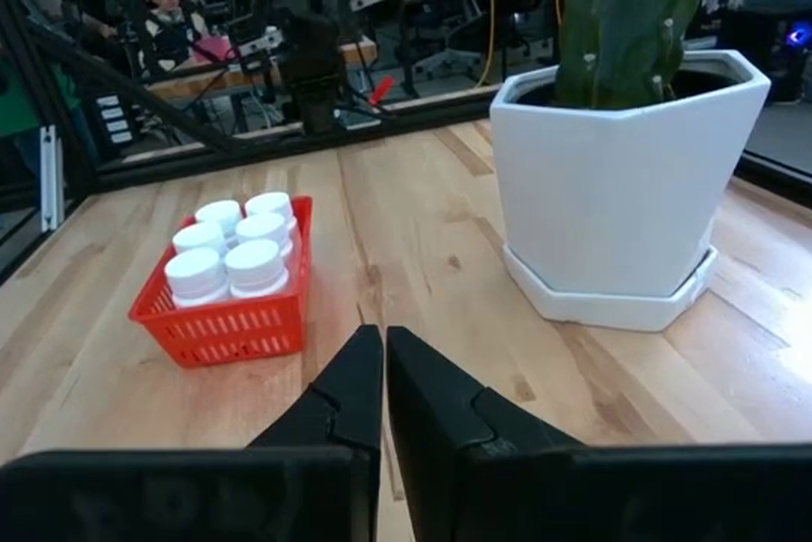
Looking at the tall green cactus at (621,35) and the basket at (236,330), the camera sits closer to the tall green cactus.
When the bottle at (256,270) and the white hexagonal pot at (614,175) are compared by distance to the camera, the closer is the white hexagonal pot.
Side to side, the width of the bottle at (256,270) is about 3.5 centimetres.
